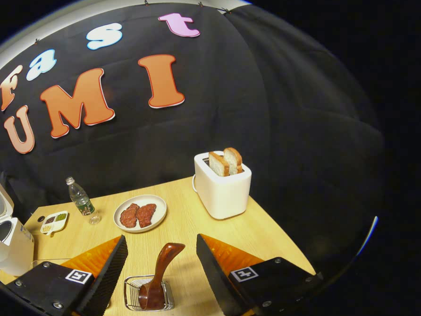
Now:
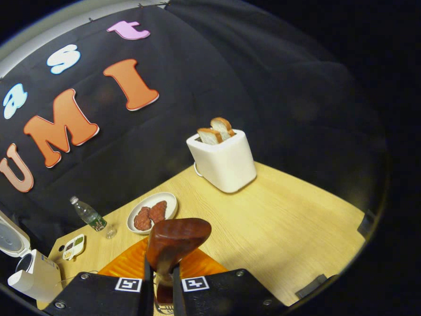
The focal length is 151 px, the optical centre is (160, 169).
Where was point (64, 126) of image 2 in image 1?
[81, 103]
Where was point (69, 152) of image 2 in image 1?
[77, 129]
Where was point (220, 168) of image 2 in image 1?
[216, 196]
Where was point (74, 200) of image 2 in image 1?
[70, 181]
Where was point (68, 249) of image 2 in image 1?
[48, 222]
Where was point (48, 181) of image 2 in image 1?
[48, 149]
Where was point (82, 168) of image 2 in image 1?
[86, 149]
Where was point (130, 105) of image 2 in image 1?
[153, 102]
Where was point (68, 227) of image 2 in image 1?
[53, 198]
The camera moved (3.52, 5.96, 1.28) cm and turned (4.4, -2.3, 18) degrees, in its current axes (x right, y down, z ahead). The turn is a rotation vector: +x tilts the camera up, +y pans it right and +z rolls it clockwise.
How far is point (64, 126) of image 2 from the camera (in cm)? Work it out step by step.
In image 1: (81, 103)
Lens distortion: too large to triangulate
Depth by eye ≈ 58.2 cm
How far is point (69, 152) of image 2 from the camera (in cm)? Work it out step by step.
In image 1: (77, 129)
Lens distortion: too large to triangulate
Depth by eye ≈ 63.4 cm
